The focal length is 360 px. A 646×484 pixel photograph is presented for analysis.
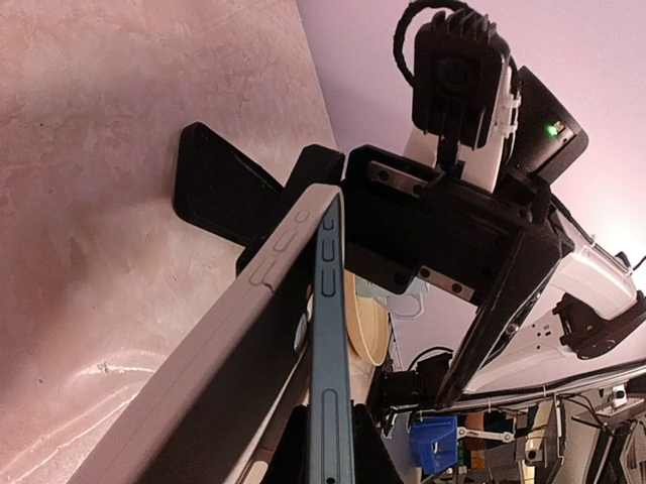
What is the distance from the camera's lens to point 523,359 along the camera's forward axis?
0.459 meters

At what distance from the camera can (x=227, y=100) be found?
0.297 metres

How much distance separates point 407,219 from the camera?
0.179 m

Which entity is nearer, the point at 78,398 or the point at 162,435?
the point at 162,435

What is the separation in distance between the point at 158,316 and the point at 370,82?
0.614 m

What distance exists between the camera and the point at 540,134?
0.184 metres

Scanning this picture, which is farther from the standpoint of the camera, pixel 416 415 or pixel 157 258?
pixel 416 415

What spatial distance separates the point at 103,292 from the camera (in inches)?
5.99

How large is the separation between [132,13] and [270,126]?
0.203m

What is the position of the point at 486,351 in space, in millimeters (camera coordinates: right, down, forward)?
(69, 46, 136)

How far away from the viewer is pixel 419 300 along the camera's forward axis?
51.1cm

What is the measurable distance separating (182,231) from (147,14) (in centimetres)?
16.4

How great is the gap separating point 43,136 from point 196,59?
165 millimetres

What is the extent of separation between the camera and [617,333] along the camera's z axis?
34.0 cm

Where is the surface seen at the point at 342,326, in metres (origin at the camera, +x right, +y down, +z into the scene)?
(0.004, 0.018, 0.076)

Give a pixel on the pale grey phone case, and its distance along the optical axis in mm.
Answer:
(216, 349), 68 mm

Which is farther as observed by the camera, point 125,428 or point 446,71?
point 446,71

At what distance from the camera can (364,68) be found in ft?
2.116
